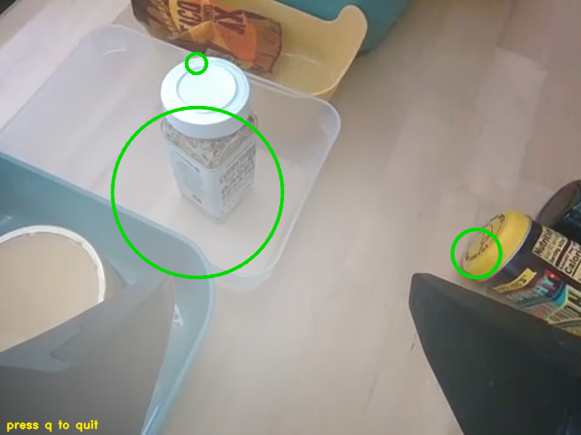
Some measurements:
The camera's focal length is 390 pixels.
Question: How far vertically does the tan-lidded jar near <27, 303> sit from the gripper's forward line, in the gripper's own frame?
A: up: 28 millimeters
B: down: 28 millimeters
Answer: B

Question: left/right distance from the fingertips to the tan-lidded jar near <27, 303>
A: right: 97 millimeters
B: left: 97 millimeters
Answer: B

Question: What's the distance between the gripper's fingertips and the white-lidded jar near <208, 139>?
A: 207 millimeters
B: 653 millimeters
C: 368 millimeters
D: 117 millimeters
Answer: D

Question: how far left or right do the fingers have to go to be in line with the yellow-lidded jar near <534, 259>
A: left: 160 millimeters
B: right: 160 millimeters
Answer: B

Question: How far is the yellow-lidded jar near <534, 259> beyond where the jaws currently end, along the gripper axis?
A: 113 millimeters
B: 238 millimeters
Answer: A

